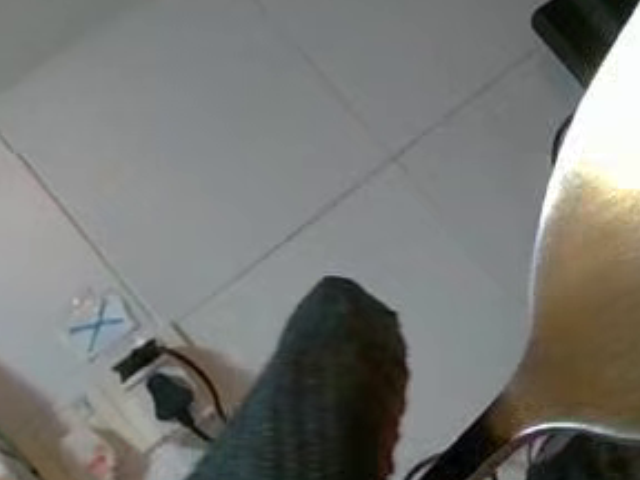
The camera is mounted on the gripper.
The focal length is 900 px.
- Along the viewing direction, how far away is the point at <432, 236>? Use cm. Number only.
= 88
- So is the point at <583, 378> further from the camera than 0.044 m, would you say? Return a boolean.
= true
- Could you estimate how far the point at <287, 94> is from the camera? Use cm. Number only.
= 90
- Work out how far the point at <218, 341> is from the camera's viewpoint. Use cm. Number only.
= 84
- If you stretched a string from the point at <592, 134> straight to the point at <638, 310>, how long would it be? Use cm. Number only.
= 4
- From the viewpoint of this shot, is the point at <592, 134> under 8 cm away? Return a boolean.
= false
